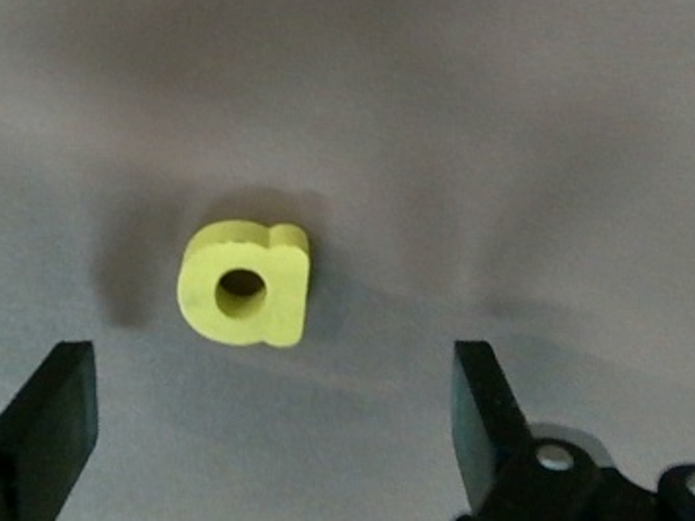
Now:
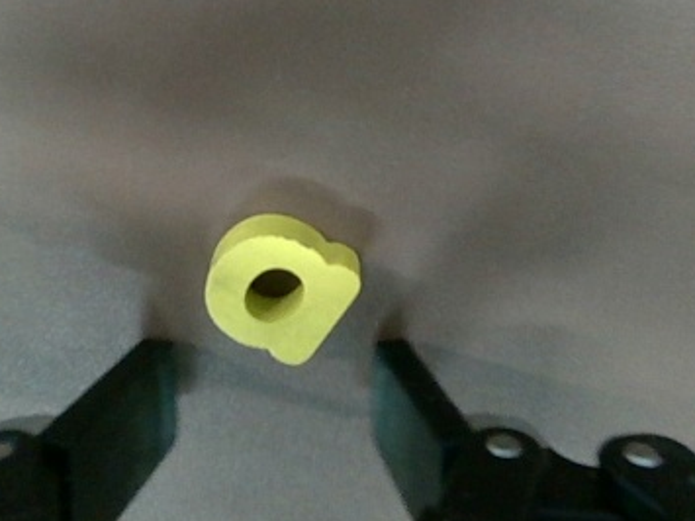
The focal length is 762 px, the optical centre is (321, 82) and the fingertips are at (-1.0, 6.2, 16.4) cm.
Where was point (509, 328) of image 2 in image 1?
[491, 307]
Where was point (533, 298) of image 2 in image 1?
[513, 278]
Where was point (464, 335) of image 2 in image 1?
[448, 314]
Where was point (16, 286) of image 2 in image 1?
[4, 257]
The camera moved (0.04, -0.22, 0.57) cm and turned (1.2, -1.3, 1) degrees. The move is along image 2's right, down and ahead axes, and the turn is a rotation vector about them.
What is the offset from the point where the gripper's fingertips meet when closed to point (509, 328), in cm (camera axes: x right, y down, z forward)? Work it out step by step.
Same point in image 1: (491, 307)
Lens distortion: small
Corrected for the turn = (491, 307) rotated by (-1.2, 1.3, -1) degrees = (514, 323)
Disparity in x = 514 - 509 = 5 px, too small to triangulate
Estimated depth ~ 14.7 cm
Right of the camera = (x - centre x) * depth / focal length = (509 - 321) * 14.7 / 762 = 3.6 cm
Down from the camera = (y - centre y) * depth / focal length = (328 - 82) * 14.7 / 762 = 4.7 cm
Offset = (right, down, depth) - fingertips = (3.6, 4.7, 14.7) - (-1.0, 6.2, 16.4) = (4.6, -1.5, -1.7) cm
Would the fingertips close on that exact spot? maybe
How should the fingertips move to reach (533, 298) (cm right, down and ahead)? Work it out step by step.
Same point in image 1: (513, 278)
Lens distortion: small
Corrected for the turn = (513, 278) rotated by (-1.2, 1.3, -1) degrees = (536, 293)
Disparity in y = 293 - 298 = -5 px, too small to triangulate
Estimated depth ~ 14.5 cm
Right of the camera = (x - centre x) * depth / focal length = (533 - 321) * 14.5 / 762 = 4.0 cm
Down from the camera = (y - centre y) * depth / focal length = (298 - 82) * 14.5 / 762 = 4.1 cm
Offset = (right, down, depth) - fingertips = (4.0, 4.1, 14.5) - (-1.0, 6.2, 16.4) = (5.0, -2.1, -1.9) cm
Would the fingertips close on that exact spot? no
